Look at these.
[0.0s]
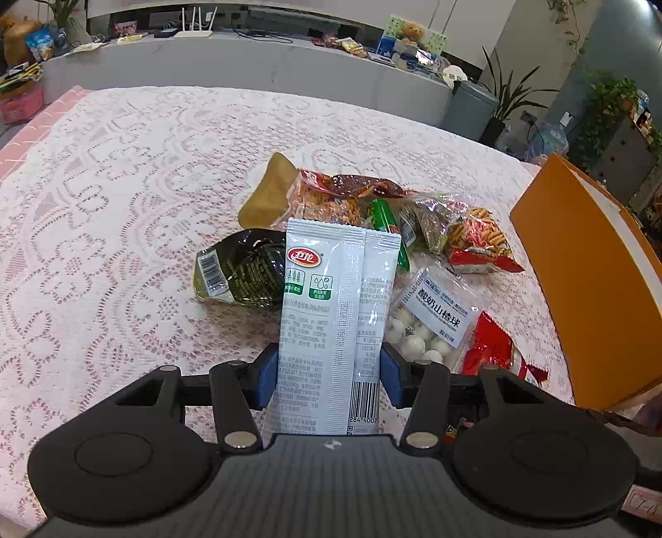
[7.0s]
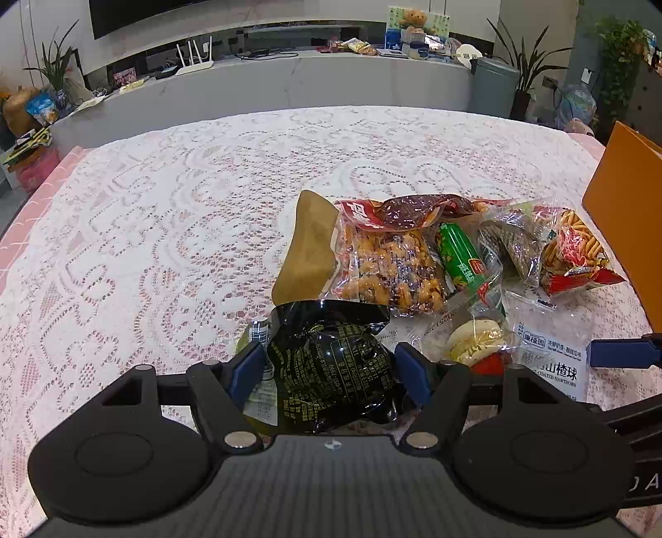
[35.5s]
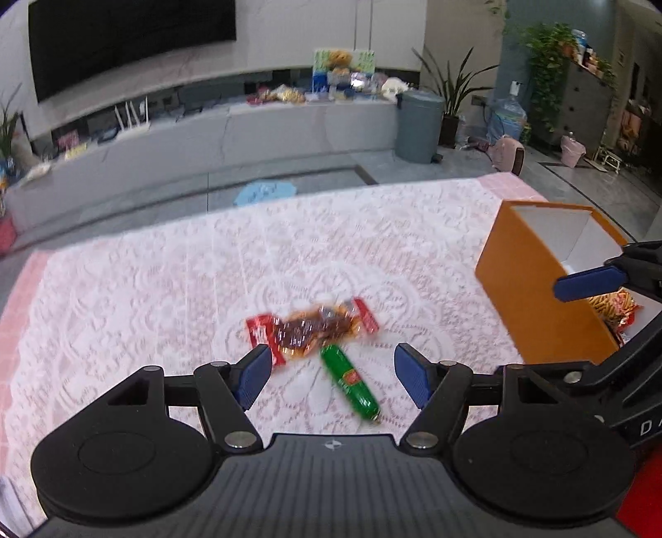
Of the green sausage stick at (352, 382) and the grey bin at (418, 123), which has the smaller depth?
The green sausage stick
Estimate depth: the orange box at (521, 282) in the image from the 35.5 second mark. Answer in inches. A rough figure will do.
Approx. 12 inches
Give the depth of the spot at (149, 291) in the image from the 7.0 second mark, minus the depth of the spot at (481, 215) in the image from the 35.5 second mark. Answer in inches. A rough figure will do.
-12 inches
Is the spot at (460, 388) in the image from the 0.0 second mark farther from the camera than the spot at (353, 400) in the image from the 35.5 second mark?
No
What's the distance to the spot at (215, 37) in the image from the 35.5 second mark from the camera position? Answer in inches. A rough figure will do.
Approx. 45 inches
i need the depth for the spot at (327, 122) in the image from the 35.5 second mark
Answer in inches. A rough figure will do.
Approx. 60 inches
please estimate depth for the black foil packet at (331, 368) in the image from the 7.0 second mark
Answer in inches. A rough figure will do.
Approx. 5 inches
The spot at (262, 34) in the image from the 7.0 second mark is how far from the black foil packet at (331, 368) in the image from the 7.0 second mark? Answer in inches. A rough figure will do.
Approx. 73 inches
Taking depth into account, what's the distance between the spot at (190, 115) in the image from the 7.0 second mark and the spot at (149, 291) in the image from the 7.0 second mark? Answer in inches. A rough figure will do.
Approx. 60 inches
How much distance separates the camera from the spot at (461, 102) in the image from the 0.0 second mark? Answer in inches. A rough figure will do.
Approx. 55 inches
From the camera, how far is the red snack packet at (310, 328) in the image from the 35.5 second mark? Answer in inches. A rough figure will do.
Approx. 12 inches
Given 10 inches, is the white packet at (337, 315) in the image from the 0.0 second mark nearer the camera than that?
Yes
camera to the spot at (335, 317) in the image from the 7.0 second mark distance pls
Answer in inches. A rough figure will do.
Approx. 6 inches
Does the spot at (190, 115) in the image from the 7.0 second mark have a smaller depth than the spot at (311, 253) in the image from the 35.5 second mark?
No
